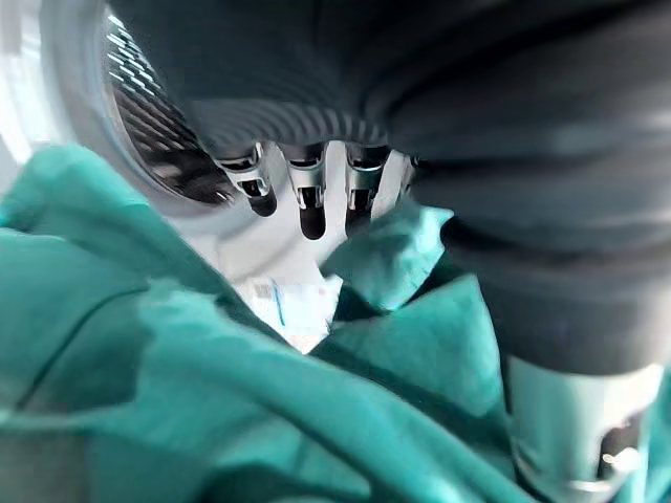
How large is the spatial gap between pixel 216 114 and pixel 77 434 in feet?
0.341

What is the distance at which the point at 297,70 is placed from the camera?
0.068 metres

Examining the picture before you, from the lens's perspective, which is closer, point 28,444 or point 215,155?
point 28,444

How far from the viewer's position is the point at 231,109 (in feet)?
0.293

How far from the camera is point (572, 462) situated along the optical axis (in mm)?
71

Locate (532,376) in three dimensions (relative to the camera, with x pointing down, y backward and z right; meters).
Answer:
(0.024, -0.074, 0.042)

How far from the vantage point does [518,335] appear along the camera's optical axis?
0.071 meters

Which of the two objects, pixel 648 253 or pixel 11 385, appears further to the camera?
pixel 11 385

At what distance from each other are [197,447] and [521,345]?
0.091 meters

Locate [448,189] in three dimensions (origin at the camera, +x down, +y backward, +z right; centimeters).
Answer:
(-1.7, -6.7, 2.1)

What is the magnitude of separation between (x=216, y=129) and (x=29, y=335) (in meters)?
0.096

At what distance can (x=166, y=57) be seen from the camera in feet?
0.228

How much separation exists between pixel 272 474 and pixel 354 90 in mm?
96

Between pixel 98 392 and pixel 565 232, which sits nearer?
pixel 565 232

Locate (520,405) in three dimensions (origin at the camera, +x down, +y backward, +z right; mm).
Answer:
(33, -79, 43)

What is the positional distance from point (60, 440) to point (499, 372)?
5.14 inches

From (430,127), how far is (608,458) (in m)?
0.075

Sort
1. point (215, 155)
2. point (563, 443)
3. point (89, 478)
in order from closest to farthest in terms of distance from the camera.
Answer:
point (563, 443)
point (89, 478)
point (215, 155)

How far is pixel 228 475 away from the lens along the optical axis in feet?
0.297

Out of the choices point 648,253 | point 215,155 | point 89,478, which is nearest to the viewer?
point 648,253

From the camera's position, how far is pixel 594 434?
0.063 meters

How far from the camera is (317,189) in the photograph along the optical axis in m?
0.182

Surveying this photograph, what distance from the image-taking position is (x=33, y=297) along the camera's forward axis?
0.119 m
